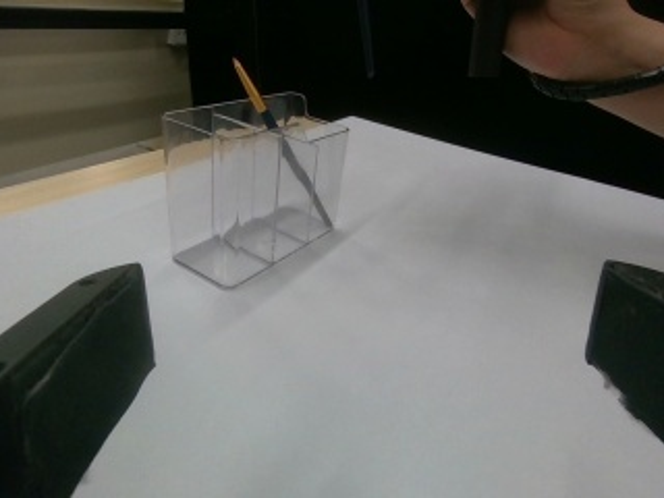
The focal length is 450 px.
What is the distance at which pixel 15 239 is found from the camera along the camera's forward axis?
0.31 m

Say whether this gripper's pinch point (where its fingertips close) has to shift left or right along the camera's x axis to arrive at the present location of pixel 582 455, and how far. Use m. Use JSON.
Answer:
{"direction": "right", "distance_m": 0.112}

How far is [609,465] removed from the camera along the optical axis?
21.2 centimetres

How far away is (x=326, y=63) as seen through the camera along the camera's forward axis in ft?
3.82

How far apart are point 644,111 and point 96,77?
158.4 cm

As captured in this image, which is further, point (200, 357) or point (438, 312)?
point (438, 312)

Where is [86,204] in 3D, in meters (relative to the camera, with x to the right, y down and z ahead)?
(-0.203, -0.037, 0.366)

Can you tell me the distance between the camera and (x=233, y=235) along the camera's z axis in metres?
0.28

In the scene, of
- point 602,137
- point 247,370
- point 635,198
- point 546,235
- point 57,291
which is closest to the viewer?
point 247,370

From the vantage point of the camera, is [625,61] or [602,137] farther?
[602,137]

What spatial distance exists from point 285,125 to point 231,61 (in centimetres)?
103.8

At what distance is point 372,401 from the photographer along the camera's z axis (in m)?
0.23

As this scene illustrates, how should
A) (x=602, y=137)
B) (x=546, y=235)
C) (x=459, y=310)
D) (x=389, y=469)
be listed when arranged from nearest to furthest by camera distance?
(x=389, y=469)
(x=459, y=310)
(x=546, y=235)
(x=602, y=137)

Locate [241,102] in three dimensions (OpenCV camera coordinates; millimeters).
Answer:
(-64, -104, 318)

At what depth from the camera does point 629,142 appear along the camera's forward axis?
2.556 feet

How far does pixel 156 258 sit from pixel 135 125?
153.6 cm

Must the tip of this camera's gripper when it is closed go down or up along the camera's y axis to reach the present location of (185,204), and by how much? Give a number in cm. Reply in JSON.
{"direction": "up", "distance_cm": 3.5}

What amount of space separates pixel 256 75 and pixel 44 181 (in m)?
1.02

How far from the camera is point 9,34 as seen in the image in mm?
1223

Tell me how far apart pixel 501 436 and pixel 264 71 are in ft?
4.29

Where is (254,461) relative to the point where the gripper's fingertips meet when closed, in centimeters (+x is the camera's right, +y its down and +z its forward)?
(-4.1, 8.3, 7.7)

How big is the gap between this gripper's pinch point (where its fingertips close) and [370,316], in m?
0.18

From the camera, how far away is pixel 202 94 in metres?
1.28

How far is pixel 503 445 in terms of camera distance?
215 millimetres

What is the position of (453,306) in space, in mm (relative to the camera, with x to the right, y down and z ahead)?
(83, 39, 308)

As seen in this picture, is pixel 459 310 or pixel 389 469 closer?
pixel 389 469

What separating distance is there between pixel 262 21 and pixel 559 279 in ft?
3.93
